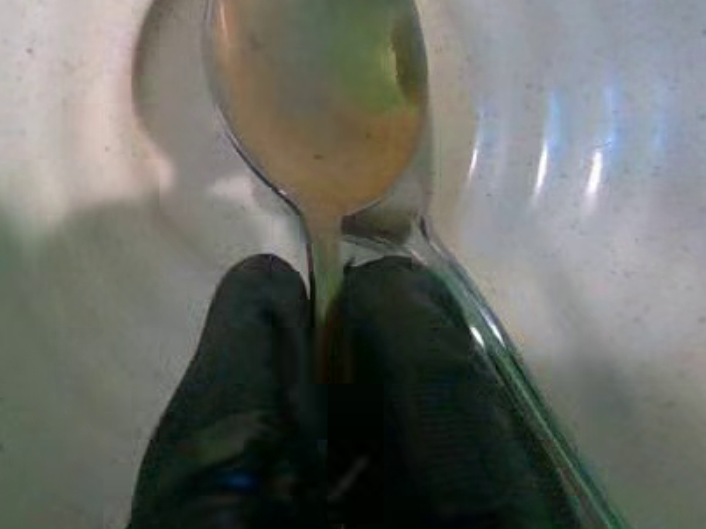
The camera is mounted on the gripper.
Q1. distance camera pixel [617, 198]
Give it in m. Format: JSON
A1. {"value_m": 0.144}

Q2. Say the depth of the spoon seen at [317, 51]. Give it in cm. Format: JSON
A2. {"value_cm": 12.0}

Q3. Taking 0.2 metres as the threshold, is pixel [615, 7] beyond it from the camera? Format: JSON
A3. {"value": false}

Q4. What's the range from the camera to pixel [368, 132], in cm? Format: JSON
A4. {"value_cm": 12.5}

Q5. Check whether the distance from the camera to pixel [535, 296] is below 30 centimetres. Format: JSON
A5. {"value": true}

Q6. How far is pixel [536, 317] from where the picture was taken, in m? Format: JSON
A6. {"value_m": 0.141}

